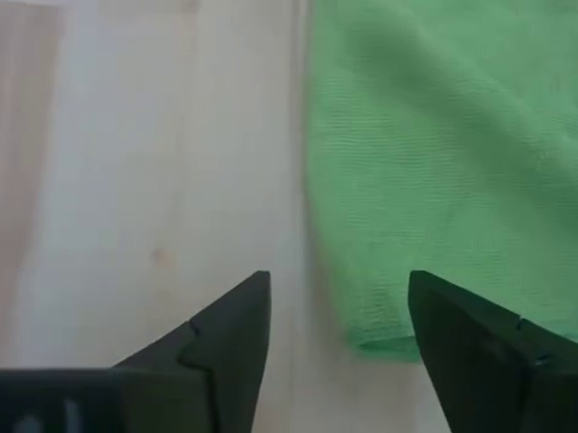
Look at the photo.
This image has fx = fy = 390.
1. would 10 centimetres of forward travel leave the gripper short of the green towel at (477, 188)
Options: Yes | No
No
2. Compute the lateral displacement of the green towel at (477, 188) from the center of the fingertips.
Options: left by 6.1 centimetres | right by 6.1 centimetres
right by 6.1 centimetres
